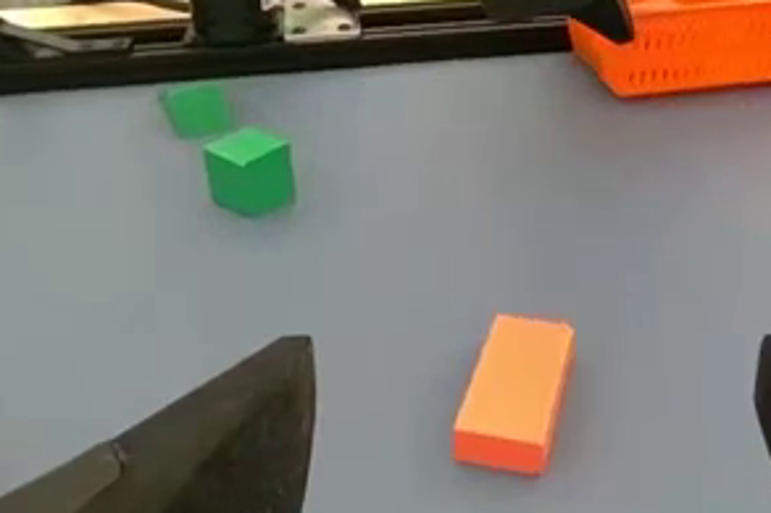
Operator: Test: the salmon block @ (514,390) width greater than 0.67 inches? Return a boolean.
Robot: true
